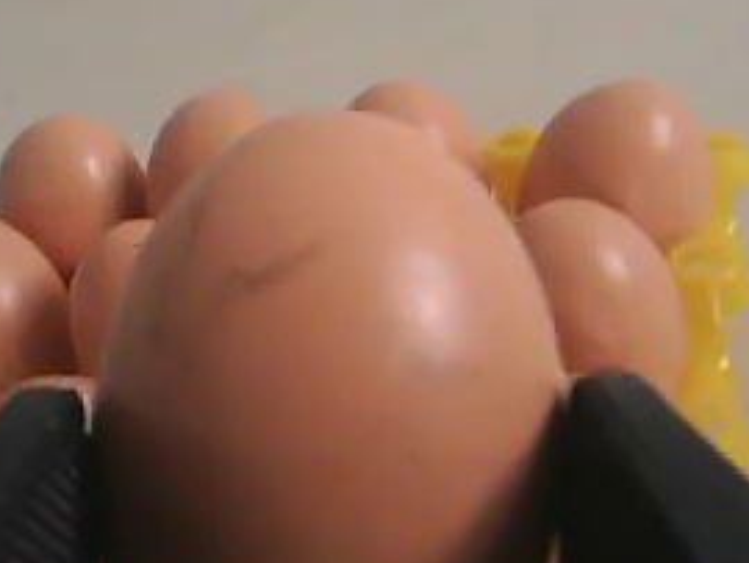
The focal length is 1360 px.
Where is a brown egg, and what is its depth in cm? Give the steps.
Position in the image: (331, 384)
Edge pixels: (98, 446), (545, 446)
Size in the image = 545 - 98 = 447 px
Actual size ≈ 3.7 cm
Distance = focal length × actual size / size in the image = 1360 × 3.7 / 447 = 11.3 cm
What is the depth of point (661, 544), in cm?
9.1
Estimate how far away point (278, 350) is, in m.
0.104
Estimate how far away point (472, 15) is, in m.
0.497
